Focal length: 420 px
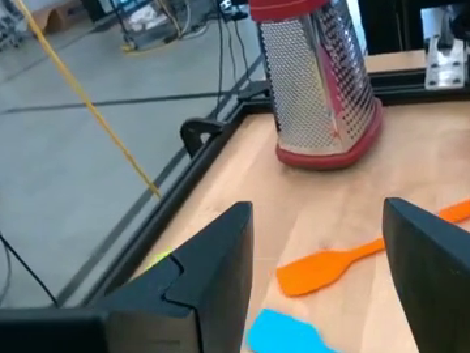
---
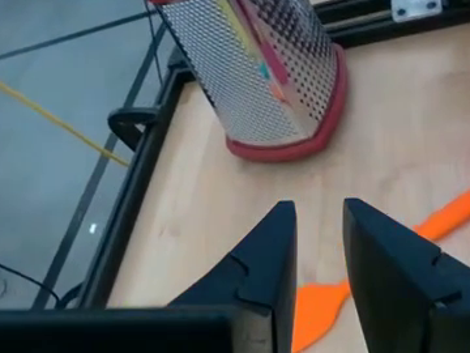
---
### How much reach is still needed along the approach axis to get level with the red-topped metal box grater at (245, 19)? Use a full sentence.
The approach depth from the fingertips to the red-topped metal box grater at (245, 19) is about 8.9 inches.

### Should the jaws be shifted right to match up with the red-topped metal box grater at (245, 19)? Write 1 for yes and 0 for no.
0

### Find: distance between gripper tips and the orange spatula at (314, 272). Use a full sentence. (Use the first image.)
The gap from the gripper tips to the orange spatula at (314, 272) is around 11.7 inches.

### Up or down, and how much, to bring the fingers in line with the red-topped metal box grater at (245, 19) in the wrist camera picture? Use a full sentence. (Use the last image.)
Relative to where the jaws point in the wrist view, the red-topped metal box grater at (245, 19) is 1.3 inches up.

